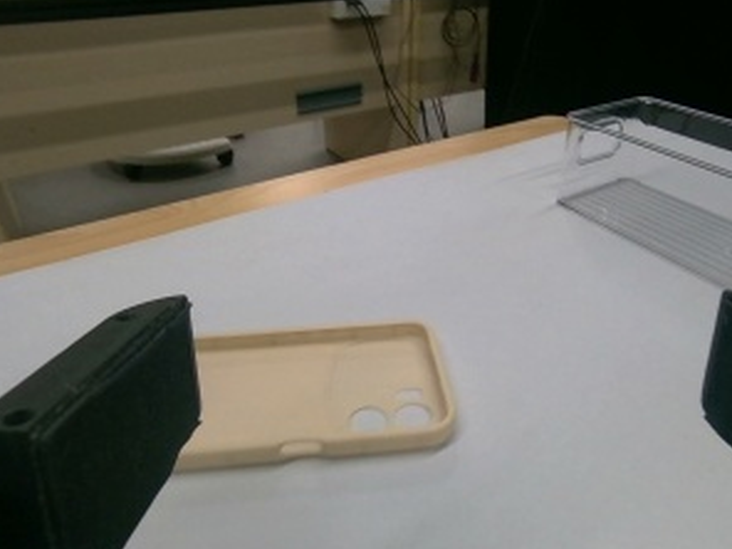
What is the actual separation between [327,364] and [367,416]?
4.3cm

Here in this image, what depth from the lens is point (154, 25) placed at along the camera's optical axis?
49.84 inches

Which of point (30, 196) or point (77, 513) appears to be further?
point (30, 196)

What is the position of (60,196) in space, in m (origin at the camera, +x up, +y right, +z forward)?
(0.269, -1.051, 1.906)

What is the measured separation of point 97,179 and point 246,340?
78.42 inches

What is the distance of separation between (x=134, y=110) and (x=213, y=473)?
4.293 feet

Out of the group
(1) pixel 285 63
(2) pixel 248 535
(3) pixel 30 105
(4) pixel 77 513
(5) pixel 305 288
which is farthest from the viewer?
(1) pixel 285 63

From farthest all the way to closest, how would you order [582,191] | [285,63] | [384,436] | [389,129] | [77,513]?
[389,129]
[285,63]
[582,191]
[384,436]
[77,513]

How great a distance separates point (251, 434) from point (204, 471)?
2.6cm

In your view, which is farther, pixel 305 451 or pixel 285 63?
pixel 285 63

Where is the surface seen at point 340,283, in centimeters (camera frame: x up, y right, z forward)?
(-0.6, -1.6, 35.0)

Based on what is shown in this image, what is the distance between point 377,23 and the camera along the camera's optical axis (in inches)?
60.20

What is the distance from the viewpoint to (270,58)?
143.4cm

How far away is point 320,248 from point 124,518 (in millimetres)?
320

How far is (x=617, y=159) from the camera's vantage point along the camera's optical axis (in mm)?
395

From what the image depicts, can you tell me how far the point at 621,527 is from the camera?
201 mm

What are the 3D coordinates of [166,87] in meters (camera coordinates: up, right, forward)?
(0.459, -0.487, 1.349)

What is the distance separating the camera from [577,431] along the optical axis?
24.1 cm

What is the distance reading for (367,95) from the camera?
163.0 cm

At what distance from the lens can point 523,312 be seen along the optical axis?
317mm

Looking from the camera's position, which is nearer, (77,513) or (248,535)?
(77,513)

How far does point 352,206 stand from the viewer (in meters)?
0.443

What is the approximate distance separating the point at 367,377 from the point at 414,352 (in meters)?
0.031
